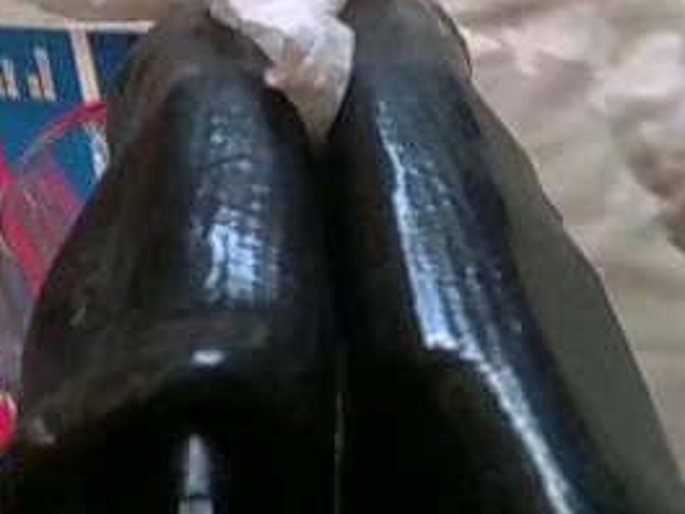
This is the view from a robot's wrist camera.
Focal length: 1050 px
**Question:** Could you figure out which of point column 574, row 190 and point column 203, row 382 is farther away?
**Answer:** point column 574, row 190

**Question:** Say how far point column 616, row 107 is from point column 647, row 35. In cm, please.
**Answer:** 2.5

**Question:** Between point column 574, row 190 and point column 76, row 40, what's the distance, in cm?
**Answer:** 13.7

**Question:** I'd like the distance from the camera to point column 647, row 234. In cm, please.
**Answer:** 27.1

